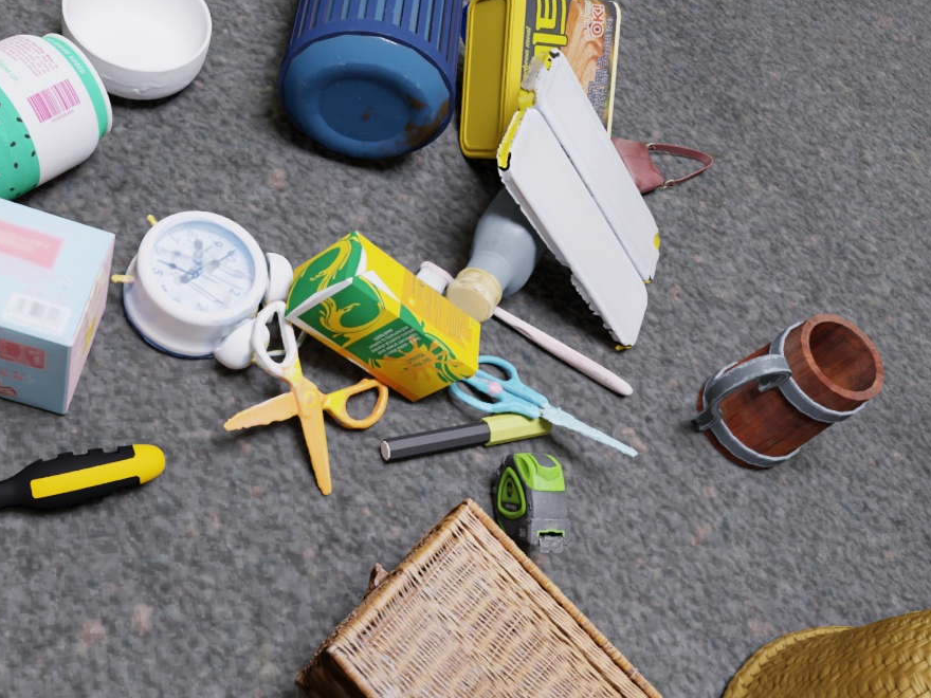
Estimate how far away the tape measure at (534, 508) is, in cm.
61.7
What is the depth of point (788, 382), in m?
0.651
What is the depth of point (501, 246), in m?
0.676
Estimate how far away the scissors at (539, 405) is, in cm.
66.2
